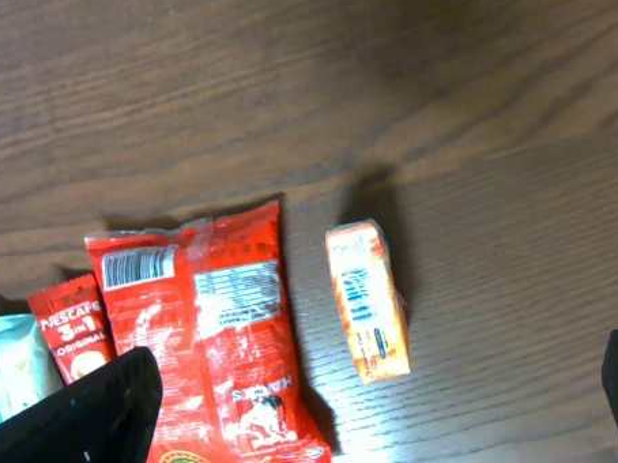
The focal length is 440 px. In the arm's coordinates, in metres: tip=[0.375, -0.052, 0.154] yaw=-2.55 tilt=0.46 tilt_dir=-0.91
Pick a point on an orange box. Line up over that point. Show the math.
Orange box: pixel (369, 304)
Going straight down, the gripper lands at: (380, 297)
Gap right in the picture ~ -0.005 m
Gap up in the picture ~ -0.002 m
Picture right, in the arm's axes = (cos(yaw), sin(yaw)) = (cos(-2.55), sin(-2.55)) = (-0.830, -0.558)
Picture up, in the arm's axes = (-sin(yaw), cos(yaw)) = (0.558, -0.830)
Move = gap right * picture right + gap up * picture up = -0.005 * (-0.830, -0.558) + (-0.002) * (0.558, -0.830) = (0.003, 0.004) m
Goal = tip + move = (0.375, -0.052) + (0.003, 0.004) = (0.378, -0.048) m
Distance to move = sqrt(0.003**2 + 0.004**2) = 0.005 m
Lined up to begin with (within 0.02 m)? 0.005 < 0.02, so yes
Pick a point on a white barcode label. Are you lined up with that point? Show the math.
White barcode label: pixel (136, 266)
Going straight down, the gripper lands at: (380, 297)
Gap right in the picture ~ -0.131 m
Gap up in the picture ~ 0.012 m
Picture right, in the arm's axes = (cos(yaw), sin(yaw)) = (cos(-2.55), sin(-2.55)) = (-0.830, -0.558)
Picture up, in the arm's axes = (-sin(yaw), cos(yaw)) = (0.558, -0.830)
Move = gap right * picture right + gap up * picture up = -0.131 * (-0.830, -0.558) + 0.012 * (0.558, -0.830) = (0.115, 0.063) m
Goal = tip + move = (0.375, -0.052) + (0.115, 0.063) = (0.490, 0.011) m
Distance to move = sqrt(0.115**2 + 0.063**2) = 0.131 m
Lined up (within 0.02 m)? 0.131 >= 0.02, so no
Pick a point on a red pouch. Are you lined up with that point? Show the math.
Red pouch: pixel (67, 307)
Going straight down, the gripper lands at: (380, 297)
Gap right in the picture ~ -0.173 m
Gap up in the picture ~ -0.012 m
Picture right, in the arm's axes = (cos(yaw), sin(yaw)) = (cos(-2.55), sin(-2.55)) = (-0.830, -0.558)
Picture up, in the arm's axes = (-sin(yaw), cos(yaw)) = (0.558, -0.830)
Move = gap right * picture right + gap up * picture up = -0.173 * (-0.830, -0.558) + (-0.012) * (0.558, -0.830) = (0.137, 0.106) m
Goal = tip + move = (0.375, -0.052) + (0.137, 0.106) = (0.512, 0.054) m
Distance to move = sqrt(0.137**2 + 0.106**2) = 0.173 m
Lined up (within 0.02 m)? 0.173 >= 0.02, so no
